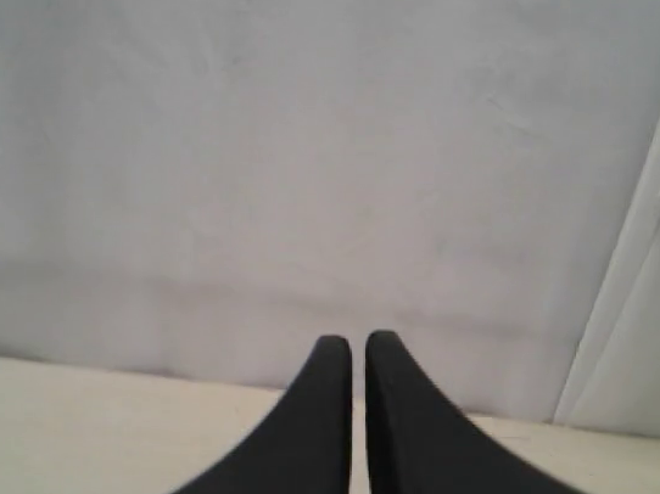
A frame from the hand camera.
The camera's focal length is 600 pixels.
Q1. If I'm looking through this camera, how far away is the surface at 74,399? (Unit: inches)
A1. 24.9 in

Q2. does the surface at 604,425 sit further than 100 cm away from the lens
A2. nope

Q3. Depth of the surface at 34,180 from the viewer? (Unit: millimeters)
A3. 675 mm

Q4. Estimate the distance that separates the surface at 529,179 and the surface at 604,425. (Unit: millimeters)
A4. 344 mm

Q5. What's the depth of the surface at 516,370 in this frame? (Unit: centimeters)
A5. 75.0 cm

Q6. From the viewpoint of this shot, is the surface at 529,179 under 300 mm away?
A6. nope

